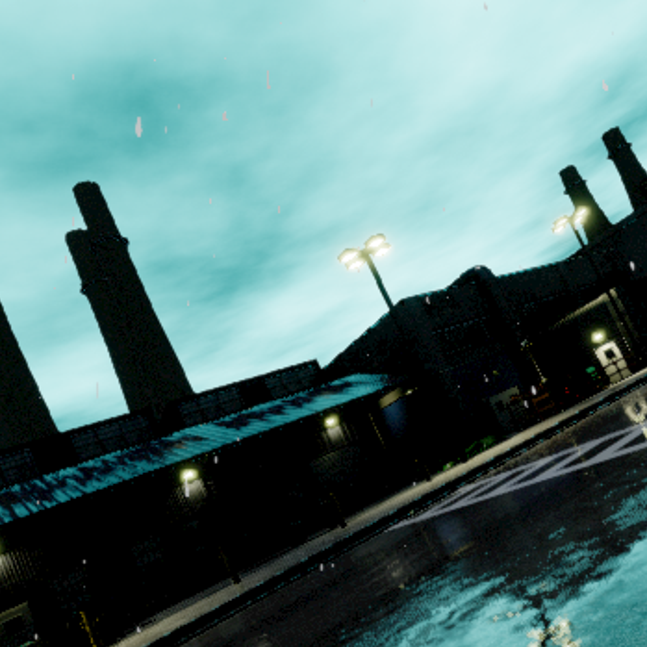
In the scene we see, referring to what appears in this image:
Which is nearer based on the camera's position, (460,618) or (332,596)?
(460,618)

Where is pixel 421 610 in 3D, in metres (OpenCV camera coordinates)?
(0.97, 2.81, 5.45)

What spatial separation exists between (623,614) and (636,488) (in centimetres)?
330

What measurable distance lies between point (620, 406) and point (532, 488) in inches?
384

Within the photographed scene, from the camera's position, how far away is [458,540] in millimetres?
8203

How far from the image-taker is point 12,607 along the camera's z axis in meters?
28.1

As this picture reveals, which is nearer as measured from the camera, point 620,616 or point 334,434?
point 620,616

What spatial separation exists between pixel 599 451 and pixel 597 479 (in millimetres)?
2829

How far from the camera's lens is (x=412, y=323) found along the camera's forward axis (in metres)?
35.6

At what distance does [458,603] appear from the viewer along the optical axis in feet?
16.6

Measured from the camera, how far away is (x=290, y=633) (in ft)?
25.0

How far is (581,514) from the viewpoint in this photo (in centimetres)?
606

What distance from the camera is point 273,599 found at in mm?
11903

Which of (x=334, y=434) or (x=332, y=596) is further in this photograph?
(x=334, y=434)

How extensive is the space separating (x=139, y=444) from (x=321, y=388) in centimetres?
1111

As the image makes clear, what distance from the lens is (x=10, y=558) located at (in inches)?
1141

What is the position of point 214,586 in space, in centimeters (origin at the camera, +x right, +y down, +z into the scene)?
(-427, 1088, 2443)

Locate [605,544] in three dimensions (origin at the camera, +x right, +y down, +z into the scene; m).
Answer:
(2.41, 1.90, 4.59)

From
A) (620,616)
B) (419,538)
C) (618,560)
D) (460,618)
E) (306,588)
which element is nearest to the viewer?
(620,616)

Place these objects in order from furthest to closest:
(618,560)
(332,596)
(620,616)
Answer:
1. (332,596)
2. (618,560)
3. (620,616)

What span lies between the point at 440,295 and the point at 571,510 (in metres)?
31.8

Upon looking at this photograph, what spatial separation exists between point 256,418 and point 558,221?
20480mm

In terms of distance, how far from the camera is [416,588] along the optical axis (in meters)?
6.51
